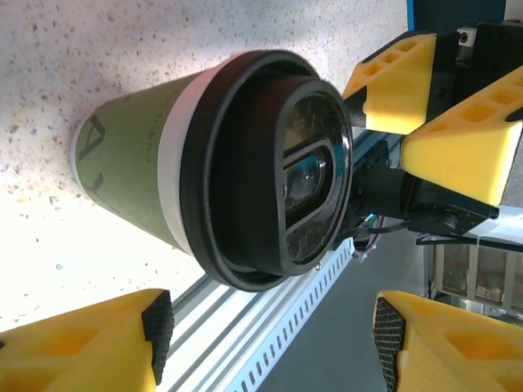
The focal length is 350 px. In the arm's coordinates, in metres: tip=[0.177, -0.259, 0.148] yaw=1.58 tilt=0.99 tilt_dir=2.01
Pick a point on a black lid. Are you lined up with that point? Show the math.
Black lid: pixel (266, 171)
Spot straight below the gripper: (54, 228)
Gap right in the picture ≈ 0.007 m
Gap up in the picture ≈ 0.036 m
Picture right, in the arm's axes = (cos(yaw), sin(yaw)) = (cos(1.58), sin(1.58)) = (-0.009, 1.000)
Picture up, in the arm's axes = (-sin(yaw), cos(yaw)) = (-1.000, -0.009)
Move = gap right × picture right + gap up × picture up = 0.007 × (-0.009, 1.000) + 0.036 × (-1.000, -0.009) = (-0.036, 0.007) m
Goal = tip + move = (0.177, -0.259) + (-0.036, 0.007) = (0.141, -0.252) m
Distance to move = √((-0.036)² + 0.007²) = 0.037 m
Lined up (within 0.02 m)? 0.037 ≥ 0.02, so no
